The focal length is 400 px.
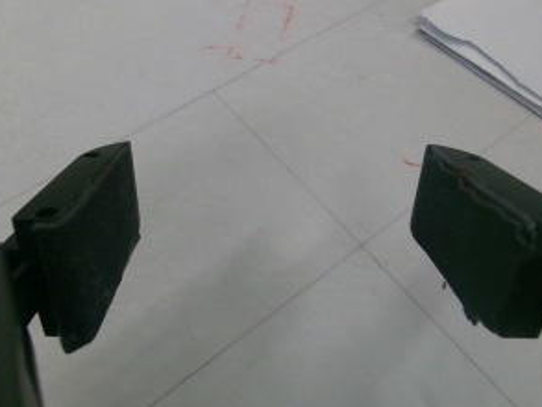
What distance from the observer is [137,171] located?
6.04 inches

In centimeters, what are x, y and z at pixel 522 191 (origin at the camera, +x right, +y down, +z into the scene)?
(5.1, -0.2, 8.4)

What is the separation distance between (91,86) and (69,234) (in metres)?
0.127

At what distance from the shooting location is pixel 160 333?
12.4 centimetres

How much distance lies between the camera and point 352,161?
0.158m

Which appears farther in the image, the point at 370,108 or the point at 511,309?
the point at 370,108

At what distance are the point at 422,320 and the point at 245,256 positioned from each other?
0.060 metres

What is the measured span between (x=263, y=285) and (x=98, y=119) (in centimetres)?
10.0

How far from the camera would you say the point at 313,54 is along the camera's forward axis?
0.186 m

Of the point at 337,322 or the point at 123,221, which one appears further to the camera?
the point at 337,322

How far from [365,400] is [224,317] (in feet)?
0.157

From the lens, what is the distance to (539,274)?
0.076 m

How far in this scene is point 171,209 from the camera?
0.146 metres

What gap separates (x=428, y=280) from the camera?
0.442ft

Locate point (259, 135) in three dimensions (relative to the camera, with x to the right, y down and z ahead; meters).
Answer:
(-0.005, -0.027, 0.163)

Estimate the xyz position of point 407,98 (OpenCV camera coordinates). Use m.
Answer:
(0.058, -0.044, 0.174)

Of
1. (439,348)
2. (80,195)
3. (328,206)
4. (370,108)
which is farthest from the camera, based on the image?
(370,108)

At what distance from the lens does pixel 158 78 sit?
0.584ft

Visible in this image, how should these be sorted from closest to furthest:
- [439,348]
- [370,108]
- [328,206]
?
[439,348] → [328,206] → [370,108]

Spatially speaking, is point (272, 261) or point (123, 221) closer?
point (123, 221)

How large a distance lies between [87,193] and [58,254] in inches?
0.56

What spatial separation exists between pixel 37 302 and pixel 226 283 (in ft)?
0.218

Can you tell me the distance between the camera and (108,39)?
190 mm
